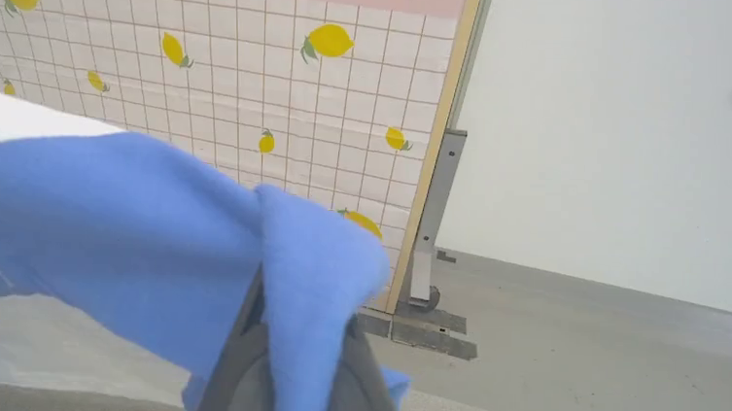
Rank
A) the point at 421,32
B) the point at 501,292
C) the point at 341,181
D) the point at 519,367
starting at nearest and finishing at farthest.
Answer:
the point at 421,32, the point at 341,181, the point at 519,367, the point at 501,292

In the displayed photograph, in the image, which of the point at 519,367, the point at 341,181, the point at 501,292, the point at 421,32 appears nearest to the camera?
the point at 421,32

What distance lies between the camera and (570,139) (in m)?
0.901

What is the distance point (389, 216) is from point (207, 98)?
0.374 m

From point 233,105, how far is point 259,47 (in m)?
0.114

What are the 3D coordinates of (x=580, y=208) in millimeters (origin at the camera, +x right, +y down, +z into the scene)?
(395, 6, 970)

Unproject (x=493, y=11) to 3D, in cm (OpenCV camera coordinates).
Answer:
(19.8, -30.7, 80.5)

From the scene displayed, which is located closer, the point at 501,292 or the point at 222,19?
the point at 222,19

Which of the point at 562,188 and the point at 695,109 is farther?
the point at 562,188

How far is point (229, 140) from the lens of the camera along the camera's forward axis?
83.0 centimetres

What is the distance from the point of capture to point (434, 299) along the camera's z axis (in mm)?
989

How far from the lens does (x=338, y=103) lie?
29.69 inches

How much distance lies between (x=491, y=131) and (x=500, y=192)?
0.432 ft

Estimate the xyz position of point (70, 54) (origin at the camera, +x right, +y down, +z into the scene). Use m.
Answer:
(-0.530, -0.276, 0.791)

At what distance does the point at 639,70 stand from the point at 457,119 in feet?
0.908

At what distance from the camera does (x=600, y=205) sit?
0.960 meters

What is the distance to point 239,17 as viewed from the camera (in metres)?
0.707

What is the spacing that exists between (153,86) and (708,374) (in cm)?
116.9

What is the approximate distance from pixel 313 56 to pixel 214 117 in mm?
215

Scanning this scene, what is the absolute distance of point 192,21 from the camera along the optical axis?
0.722 metres

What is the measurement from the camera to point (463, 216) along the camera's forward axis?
3.361 feet

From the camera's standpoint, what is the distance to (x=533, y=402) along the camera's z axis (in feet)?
2.875

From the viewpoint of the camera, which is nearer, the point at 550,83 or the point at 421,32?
the point at 421,32
